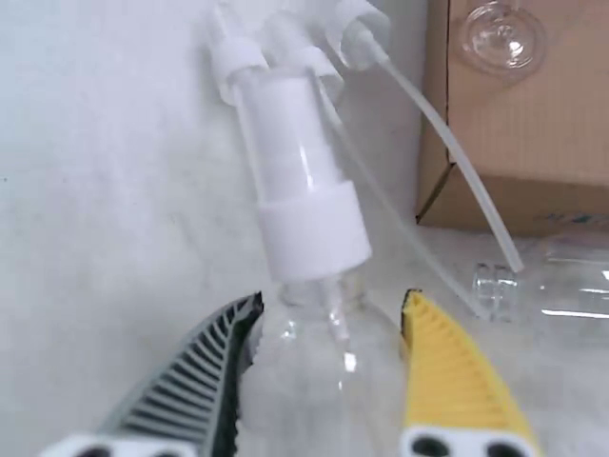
how far away is the spot at (579, 275) from the camera in this shot
(Unit: cm)
16.7

From the camera's point of view, is the spot at (500, 288) or the spot at (217, 97) farther away?
spot at (217, 97)

From where this photo was taken, how far away is the spot at (47, 95) in cm?
21.2

Looking at this photo, what's the depth of the spot at (326, 50) in cm?
20.7

Camera-to-spot at (28, 83) range in cm?
21.6

What is the depth value of the spot at (2, 218) in cm?
19.3

Measure the straight-line distance from the spot at (579, 275) to the spot at (2, 218). (Unit: cm)
24.4

Find the real distance, not the image one, between the spot at (500, 288) and the spot at (326, 50). (Unit: cm)
13.3

